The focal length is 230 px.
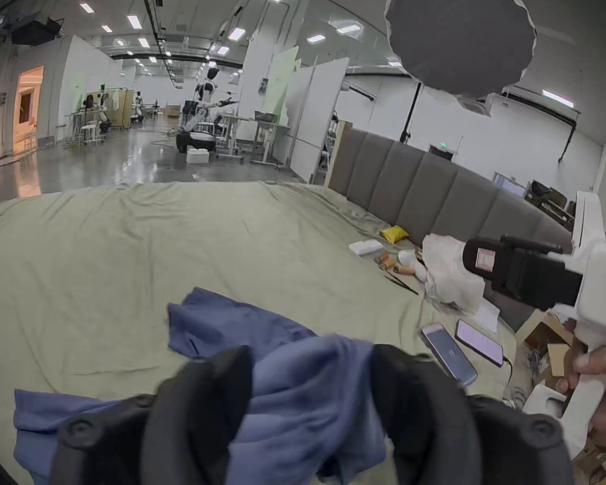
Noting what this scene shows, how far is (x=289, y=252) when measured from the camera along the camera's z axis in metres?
0.568

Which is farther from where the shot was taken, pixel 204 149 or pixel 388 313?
pixel 204 149

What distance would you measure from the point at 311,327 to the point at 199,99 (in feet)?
13.227

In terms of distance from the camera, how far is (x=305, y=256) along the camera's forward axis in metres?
0.571

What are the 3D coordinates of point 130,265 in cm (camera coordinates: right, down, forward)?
(-35.3, 4.4, 37.2)

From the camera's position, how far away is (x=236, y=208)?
725 mm

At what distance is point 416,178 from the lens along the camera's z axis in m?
0.774

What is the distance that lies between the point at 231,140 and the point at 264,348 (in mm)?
3948

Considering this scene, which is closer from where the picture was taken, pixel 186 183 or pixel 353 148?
pixel 186 183

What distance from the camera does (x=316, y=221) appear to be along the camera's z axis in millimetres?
767

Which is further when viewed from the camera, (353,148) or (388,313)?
(353,148)

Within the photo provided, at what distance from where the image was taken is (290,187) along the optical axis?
3.457ft

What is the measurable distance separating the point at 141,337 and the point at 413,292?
0.606 meters

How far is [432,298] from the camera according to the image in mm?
537

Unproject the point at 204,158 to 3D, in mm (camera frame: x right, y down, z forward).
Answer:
(-1427, -1224, 2941)

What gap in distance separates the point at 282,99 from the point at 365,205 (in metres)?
3.201

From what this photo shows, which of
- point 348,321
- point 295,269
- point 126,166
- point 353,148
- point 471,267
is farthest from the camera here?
point 126,166

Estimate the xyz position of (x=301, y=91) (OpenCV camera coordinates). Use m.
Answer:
(-0.038, -2.404, 3.076)

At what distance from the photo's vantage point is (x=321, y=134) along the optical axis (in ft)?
8.558

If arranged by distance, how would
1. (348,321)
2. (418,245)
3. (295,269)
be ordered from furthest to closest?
1. (418,245)
2. (295,269)
3. (348,321)

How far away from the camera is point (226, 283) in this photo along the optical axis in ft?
1.359

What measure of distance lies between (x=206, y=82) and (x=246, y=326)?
13.161ft

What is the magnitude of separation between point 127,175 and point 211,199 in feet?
7.984
